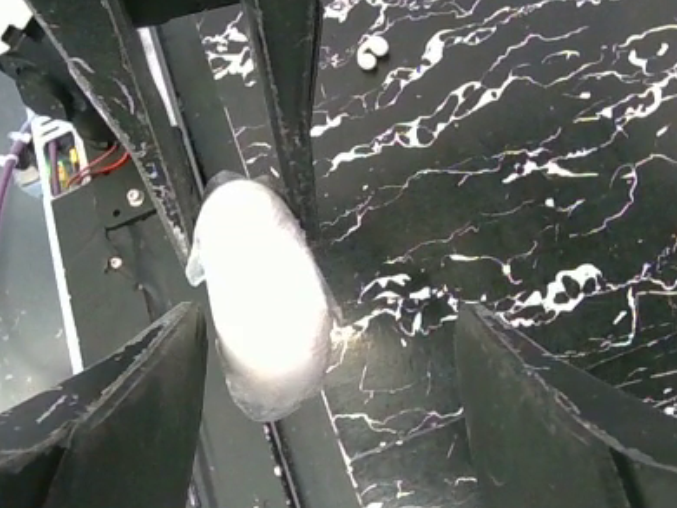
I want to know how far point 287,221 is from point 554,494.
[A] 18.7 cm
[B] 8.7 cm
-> B
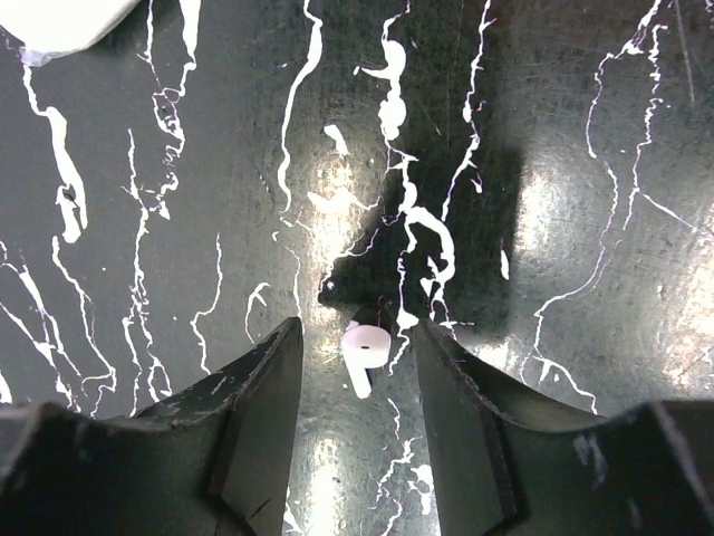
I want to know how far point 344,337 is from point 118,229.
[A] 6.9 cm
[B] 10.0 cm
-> B
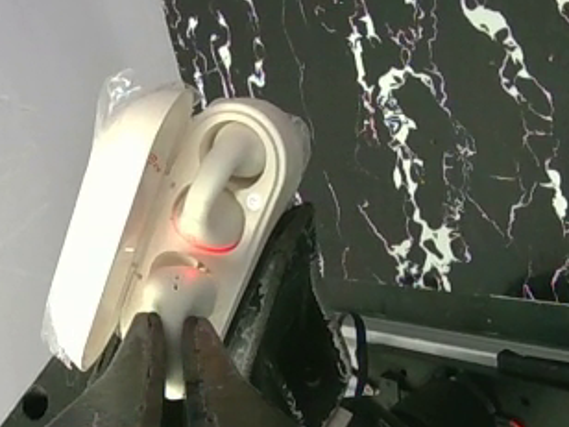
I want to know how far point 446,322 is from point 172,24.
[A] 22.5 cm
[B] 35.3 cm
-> B
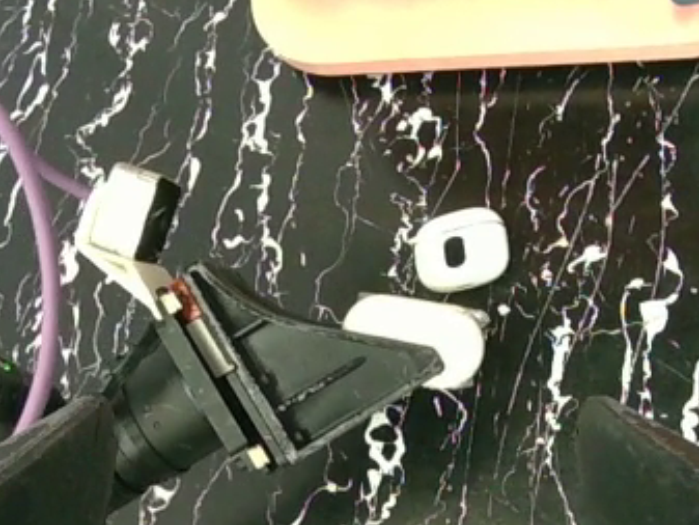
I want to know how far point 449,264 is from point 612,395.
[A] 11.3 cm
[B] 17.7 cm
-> A
